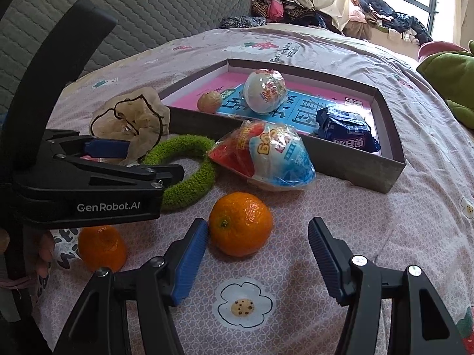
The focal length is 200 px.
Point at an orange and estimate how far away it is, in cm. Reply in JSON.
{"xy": [240, 220], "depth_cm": 11.0}
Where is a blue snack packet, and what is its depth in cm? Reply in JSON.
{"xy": [342, 127], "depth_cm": 18.4}
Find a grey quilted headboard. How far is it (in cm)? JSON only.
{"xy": [191, 9], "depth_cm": 82.1}
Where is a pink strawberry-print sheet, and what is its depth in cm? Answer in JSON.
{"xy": [415, 227], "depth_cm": 13.3}
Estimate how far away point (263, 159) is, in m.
0.132
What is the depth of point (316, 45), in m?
0.597
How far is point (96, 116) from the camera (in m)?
0.173
